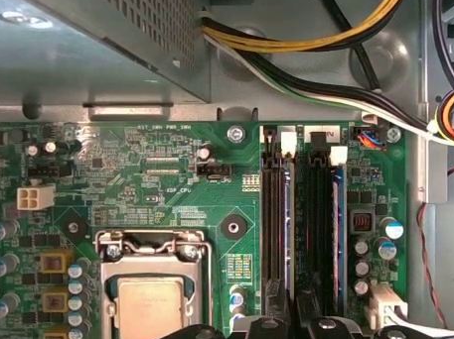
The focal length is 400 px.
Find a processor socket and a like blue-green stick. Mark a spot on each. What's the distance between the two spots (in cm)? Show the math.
Processor socket: pixel (153, 306), depth ~ 17.8 cm
Like blue-green stick: pixel (339, 228), depth ~ 16.5 cm
Offset in the image plane ~ 9.0 cm
Depth offset = 17.8 - 16.5 = 1.3 cm
Total distance = sqrt(offset in the image plane**2 + depth offset**2) = sqrt(9.0**2 + 1.3**2) = 9.1 cm
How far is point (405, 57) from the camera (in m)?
0.19
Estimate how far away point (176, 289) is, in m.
0.18
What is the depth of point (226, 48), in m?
0.17
